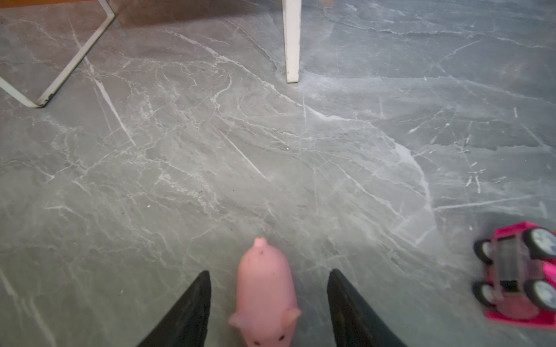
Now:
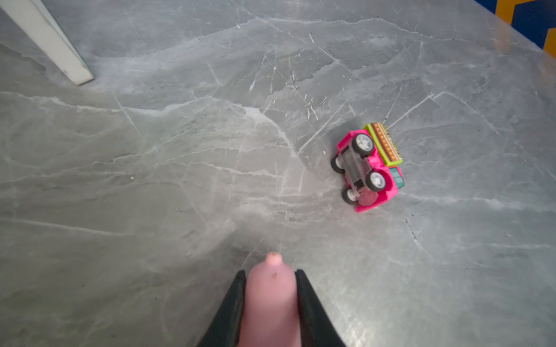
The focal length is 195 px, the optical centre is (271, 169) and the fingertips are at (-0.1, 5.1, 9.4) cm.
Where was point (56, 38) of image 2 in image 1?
[295, 52]
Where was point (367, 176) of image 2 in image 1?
[531, 282]
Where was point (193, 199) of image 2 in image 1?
[317, 186]
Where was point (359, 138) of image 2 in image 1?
[539, 233]
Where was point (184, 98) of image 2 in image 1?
[348, 115]
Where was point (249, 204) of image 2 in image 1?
[359, 219]
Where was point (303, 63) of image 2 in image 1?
[489, 132]
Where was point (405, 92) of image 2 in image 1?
out of view
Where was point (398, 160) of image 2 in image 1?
out of view
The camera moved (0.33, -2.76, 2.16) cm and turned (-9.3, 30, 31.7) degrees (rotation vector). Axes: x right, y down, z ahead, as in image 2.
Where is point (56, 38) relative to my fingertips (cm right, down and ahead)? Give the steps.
In image 1: (295, 52)
Lens distortion: small, but non-square pixels can throw off triangulation
Depth by eye ≈ 10.9 cm
Right of the camera ≈ -12.1 cm
Down from the camera ≈ -6.9 cm
From the fingertips = (right, down, depth) - fingertips = (-12.1, -6.9, 10.9) - (-0.1, 5.1, 9.4) = (-12.0, -12.0, 1.5) cm
Would the fingertips close on that exact spot? no
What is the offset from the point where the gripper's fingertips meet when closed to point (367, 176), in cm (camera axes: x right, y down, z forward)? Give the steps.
In image 1: (531, 282)
Lens distortion: small, but non-square pixels can throw off triangulation
Depth by eye ≈ 11.3 cm
Right of the camera = (x - centre x) * depth / focal length = (367 - 271) * 11.3 / 195 = 5.6 cm
Down from the camera = (y - centre y) * depth / focal length = (176 - 169) * 11.3 / 195 = 0.4 cm
From the fingertips = (right, down, depth) - fingertips = (5.6, 0.4, 11.3) - (-0.1, 5.1, 9.4) = (5.7, -4.7, 1.9) cm
Would the fingertips close on that exact spot? no
